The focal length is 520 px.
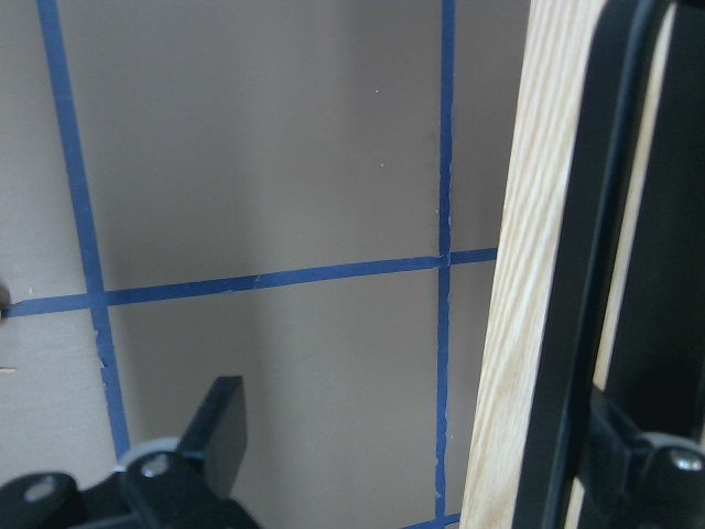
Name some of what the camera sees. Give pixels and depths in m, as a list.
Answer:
- handle (595, 265): 0.117 m

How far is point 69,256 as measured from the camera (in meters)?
0.31

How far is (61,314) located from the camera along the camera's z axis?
0.32 meters

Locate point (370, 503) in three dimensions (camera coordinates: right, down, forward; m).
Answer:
(0.007, 0.198, 0.425)

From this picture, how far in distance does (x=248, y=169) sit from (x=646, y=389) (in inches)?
10.33

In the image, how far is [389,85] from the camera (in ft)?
1.13

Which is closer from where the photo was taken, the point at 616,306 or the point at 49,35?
the point at 616,306

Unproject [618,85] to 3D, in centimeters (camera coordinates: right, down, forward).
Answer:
(5.4, -3.7, 10.9)

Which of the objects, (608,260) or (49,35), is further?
(49,35)

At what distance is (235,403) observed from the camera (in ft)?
0.44

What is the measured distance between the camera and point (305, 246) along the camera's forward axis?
0.35 meters

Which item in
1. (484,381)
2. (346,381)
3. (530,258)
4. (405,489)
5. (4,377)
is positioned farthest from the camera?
(405,489)

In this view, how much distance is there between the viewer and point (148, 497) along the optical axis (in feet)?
0.30

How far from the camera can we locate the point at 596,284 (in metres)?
0.12

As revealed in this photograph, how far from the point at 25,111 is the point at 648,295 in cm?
31.8

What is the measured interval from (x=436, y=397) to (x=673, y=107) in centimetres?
33.1

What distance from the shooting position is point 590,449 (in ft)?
0.40

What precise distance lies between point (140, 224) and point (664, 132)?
28.8 centimetres
